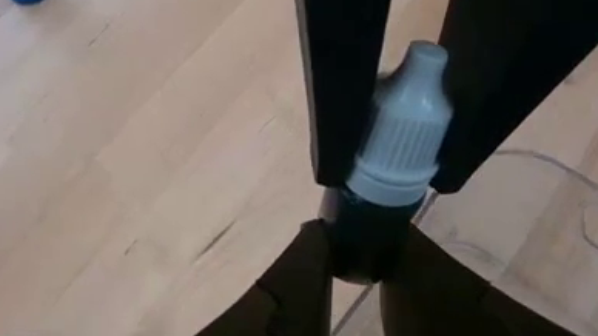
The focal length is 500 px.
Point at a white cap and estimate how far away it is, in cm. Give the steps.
Location: (395, 171)
Endpoints: (382, 206), (433, 44)
Span in the image = sqrt((433 - 382)^2 + (206 - 44)^2) = 170 px
Physical span: about 2.8 cm
Depth = focal length * physical span / span in the image = 500 * 2.8 / 170 = 8.2 cm
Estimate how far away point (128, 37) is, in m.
0.346
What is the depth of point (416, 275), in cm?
7.6
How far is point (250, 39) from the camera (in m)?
0.337
